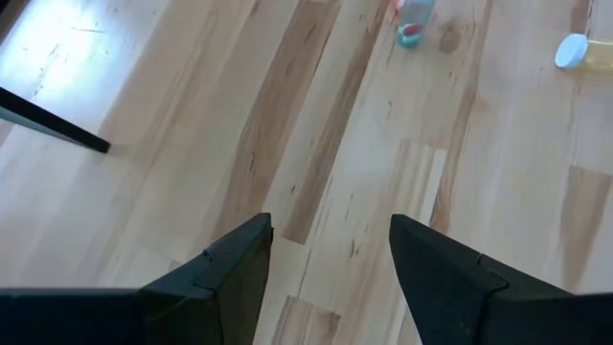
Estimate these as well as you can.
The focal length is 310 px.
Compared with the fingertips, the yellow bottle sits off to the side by 21.7cm right.
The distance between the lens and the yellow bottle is 25.3cm.
